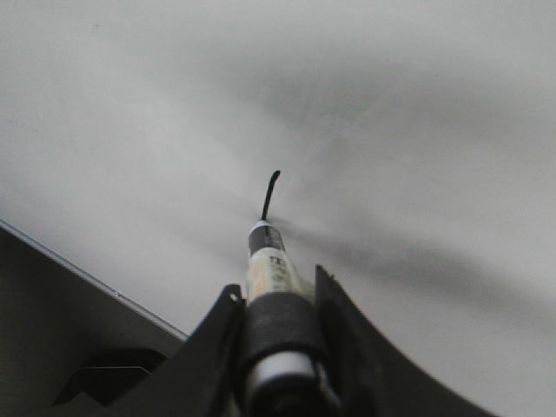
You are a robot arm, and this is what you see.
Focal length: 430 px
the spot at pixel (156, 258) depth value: 11.4 in
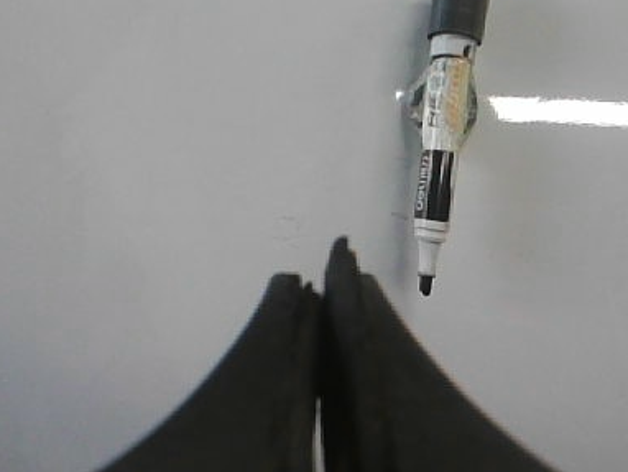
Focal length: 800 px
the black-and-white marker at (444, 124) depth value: 12.7 in
